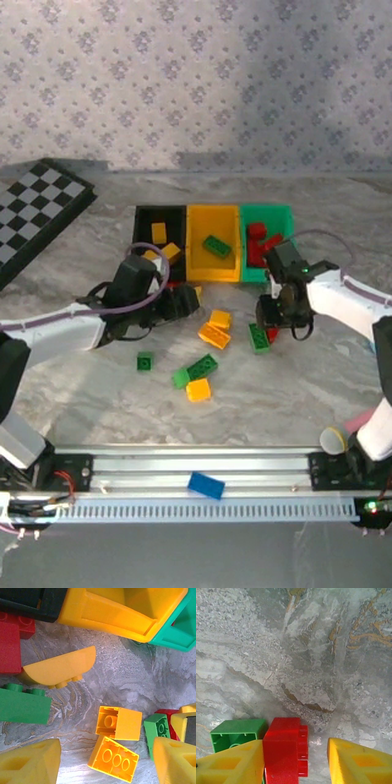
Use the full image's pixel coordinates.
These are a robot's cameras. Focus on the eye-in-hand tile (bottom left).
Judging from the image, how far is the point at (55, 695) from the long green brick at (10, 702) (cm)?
5.4 centimeters
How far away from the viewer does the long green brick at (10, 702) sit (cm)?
10.0 centimeters
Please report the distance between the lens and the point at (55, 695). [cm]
15.2 centimeters
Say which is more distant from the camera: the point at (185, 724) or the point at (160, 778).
The point at (185, 724)
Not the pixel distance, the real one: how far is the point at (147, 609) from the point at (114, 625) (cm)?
6.4 centimeters
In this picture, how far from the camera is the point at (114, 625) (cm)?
15.3 centimeters
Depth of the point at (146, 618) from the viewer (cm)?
16.9 centimeters
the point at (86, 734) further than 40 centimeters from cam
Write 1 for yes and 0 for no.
0
